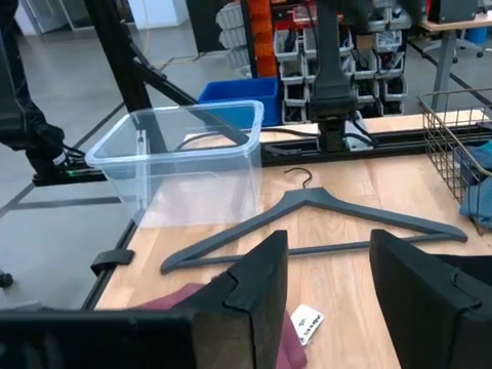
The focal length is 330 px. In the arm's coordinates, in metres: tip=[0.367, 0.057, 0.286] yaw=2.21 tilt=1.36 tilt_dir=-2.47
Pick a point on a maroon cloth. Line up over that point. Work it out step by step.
Maroon cloth: at (290, 354)
Where the gripper would land: below the image
Error right in the image ≈ -0.052 m
Error up in the image ≈ 0.125 m
Image right, in the arm's axes = (cos(yaw), sin(yaw)) = (cos(2.21), sin(2.21)) = (-0.597, 0.803)
Image up, in the arm's axes = (-sin(yaw), cos(yaw)) = (-0.803, -0.597)
Move = error right * image right + error up * image up = -0.052 * (-0.597, 0.803) + 0.125 * (-0.803, -0.597) = (-0.069, -0.116) m
New position = tip + move = (0.367, 0.057) + (-0.069, -0.116) = (0.298, -0.059) m
Length of the move = sqrt((-0.069)^2 + (-0.116)^2) = 0.135 m
Already lined up (within 0.02 m)? 0.135 >= 0.02, so no
